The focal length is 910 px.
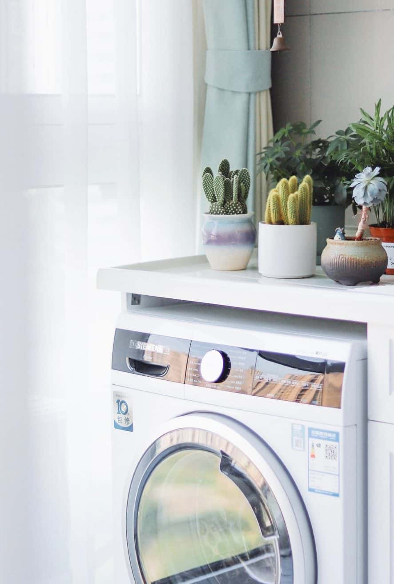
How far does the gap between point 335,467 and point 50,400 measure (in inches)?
28.1

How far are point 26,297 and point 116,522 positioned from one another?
4.05ft

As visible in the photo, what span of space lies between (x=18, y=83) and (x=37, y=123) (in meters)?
1.07

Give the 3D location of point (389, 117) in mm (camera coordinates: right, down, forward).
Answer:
(398, -359, 1884)

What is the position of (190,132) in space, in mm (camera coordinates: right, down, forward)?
(-15, -391, 2252)

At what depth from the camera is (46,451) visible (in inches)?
77.2

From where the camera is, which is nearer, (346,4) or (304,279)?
(304,279)

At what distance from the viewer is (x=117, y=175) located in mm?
2119

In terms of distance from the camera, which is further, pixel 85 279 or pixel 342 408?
pixel 85 279

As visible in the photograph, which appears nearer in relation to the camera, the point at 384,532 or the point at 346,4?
the point at 384,532

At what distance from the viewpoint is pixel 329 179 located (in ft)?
6.84

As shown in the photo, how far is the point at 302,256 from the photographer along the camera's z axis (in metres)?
1.82

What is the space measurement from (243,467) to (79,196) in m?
0.72

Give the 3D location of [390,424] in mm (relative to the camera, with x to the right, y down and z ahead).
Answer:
(331, 226, 1550)

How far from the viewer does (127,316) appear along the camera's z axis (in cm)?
190

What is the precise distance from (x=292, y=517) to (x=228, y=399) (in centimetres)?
25

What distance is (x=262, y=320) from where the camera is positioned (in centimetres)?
181

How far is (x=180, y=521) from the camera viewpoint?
182 cm

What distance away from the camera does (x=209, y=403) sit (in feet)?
5.68

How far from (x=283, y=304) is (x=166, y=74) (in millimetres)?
798

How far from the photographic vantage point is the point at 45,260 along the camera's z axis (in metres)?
1.93

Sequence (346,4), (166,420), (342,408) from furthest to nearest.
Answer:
(346,4) → (166,420) → (342,408)

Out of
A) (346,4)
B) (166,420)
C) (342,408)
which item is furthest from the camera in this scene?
(346,4)
